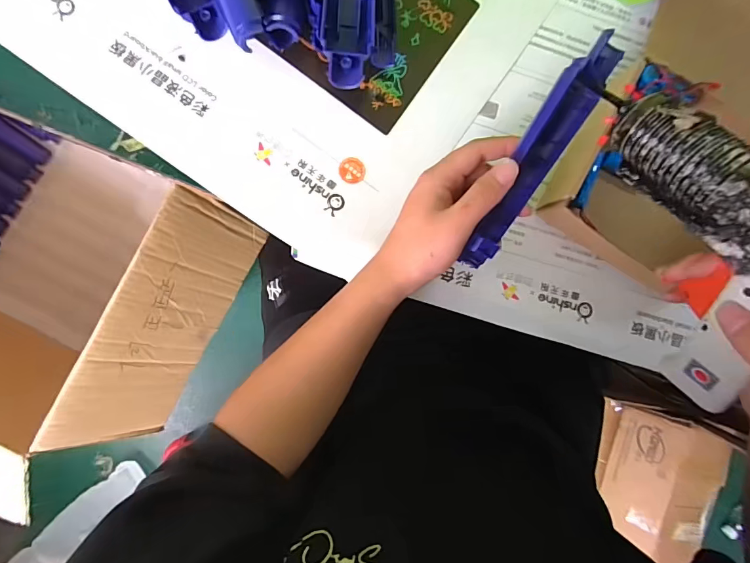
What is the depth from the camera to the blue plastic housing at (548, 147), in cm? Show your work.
Opposite edges: (614, 29), (460, 261)
Physical span across the line of sight: about 19.3 cm
Span in the image = sqrt((614 - 460)^2 + (261 - 29)^2) = 278 px
Focal length: about 410 px
Distance from the camera = focal length * physical span / span in the image = 410 * 19.3 / 278 = 28.5 cm
